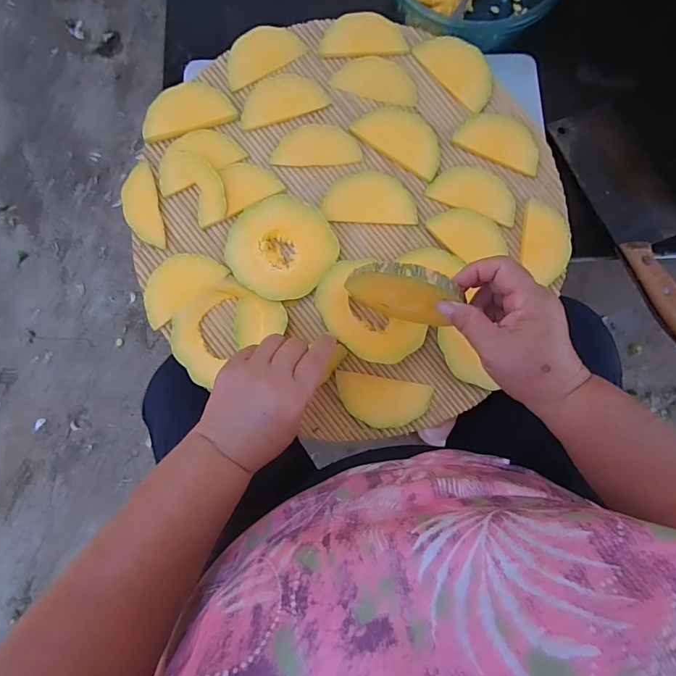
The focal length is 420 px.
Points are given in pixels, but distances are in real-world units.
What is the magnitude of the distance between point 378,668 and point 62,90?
1.35 metres

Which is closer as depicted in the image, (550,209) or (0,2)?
(550,209)

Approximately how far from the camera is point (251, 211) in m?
0.43

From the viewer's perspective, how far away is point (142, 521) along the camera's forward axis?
271 mm

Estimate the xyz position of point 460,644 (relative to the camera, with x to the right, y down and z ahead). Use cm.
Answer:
(5.3, 13.3, 18.1)

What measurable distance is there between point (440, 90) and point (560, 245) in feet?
0.69

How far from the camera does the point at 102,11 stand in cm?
109.4

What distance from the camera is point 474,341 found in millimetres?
321

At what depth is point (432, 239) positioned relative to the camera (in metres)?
0.45

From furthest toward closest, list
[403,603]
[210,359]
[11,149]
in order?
[11,149], [210,359], [403,603]

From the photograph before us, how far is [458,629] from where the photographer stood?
185 millimetres

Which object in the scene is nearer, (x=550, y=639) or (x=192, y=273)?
(x=550, y=639)

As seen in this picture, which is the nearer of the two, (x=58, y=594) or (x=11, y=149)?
(x=58, y=594)

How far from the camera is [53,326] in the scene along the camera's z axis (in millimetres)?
941

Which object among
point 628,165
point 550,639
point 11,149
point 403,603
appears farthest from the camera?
point 11,149

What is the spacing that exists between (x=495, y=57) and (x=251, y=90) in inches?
13.02

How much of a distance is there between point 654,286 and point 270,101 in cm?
46.9

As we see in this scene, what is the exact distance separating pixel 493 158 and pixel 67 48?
118.0cm

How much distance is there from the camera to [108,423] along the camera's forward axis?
2.946 ft

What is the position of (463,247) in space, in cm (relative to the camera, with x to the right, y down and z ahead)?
(12.8, -9.3, 43.5)

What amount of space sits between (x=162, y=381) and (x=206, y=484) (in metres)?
0.21

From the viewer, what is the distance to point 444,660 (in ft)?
0.58

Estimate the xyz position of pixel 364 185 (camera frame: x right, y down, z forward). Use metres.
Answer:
(0.028, -0.162, 0.449)
